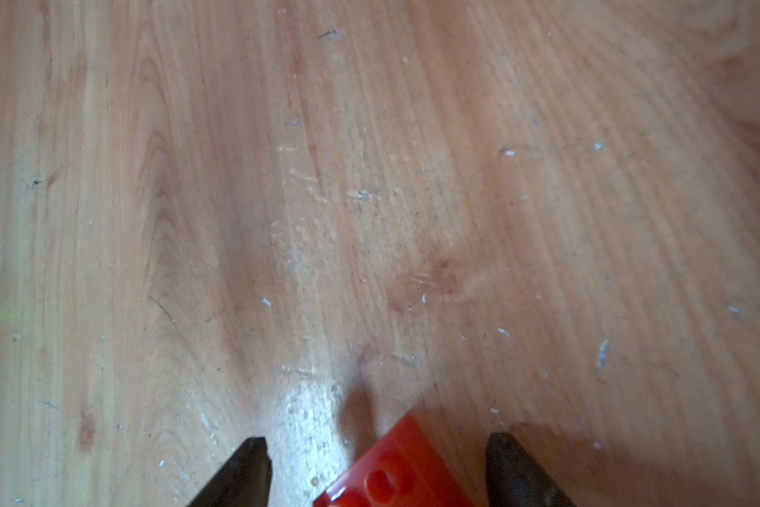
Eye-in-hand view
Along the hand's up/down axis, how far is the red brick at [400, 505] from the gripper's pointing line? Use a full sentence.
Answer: Looking through the wrist camera, the vertical separation between the gripper's forward line and the red brick at [400, 505] is 0.005 metres down.
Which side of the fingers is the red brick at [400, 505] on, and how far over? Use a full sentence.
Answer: Laterally, the red brick at [400, 505] lies away from the gripper tips by 0.006 metres to the right.
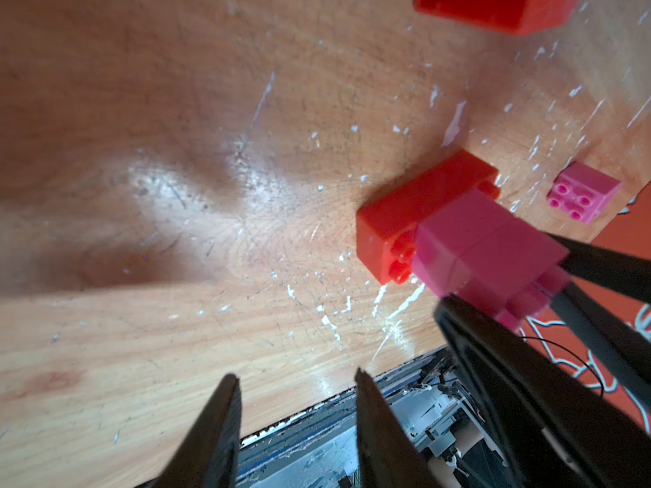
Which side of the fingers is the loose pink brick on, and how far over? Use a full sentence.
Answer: Laterally, the loose pink brick lies away from the gripper tips by 0.215 metres to the right.
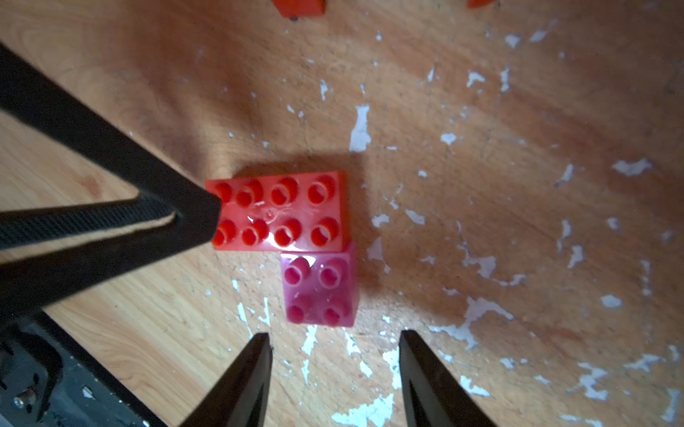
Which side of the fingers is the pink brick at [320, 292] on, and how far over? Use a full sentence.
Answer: Laterally, the pink brick at [320, 292] lies away from the gripper tips by 0.007 metres to the left.
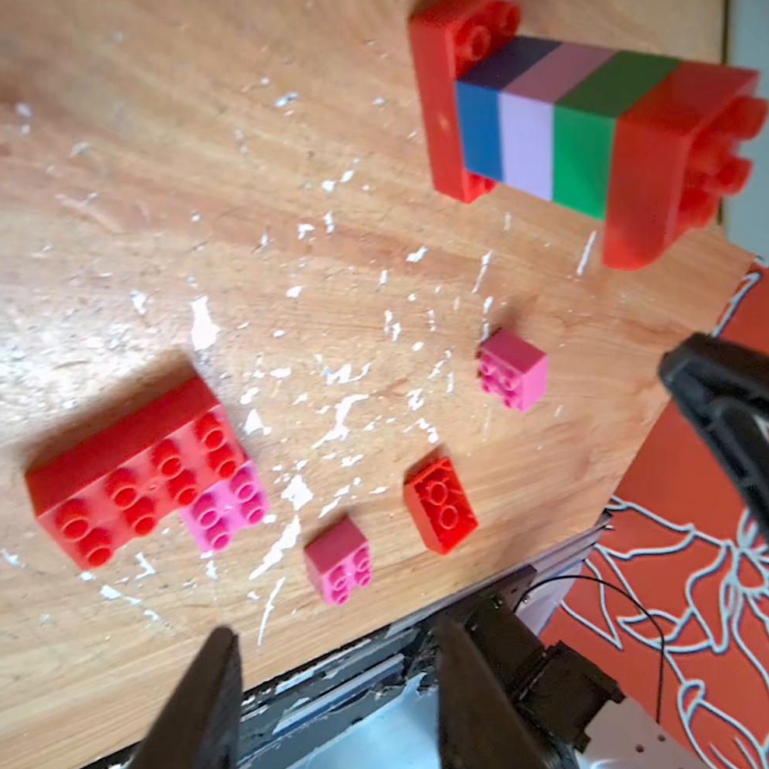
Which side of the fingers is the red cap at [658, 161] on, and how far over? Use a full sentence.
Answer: Laterally, the red cap at [658, 161] lies away from the gripper tips by 0.083 metres to the right.
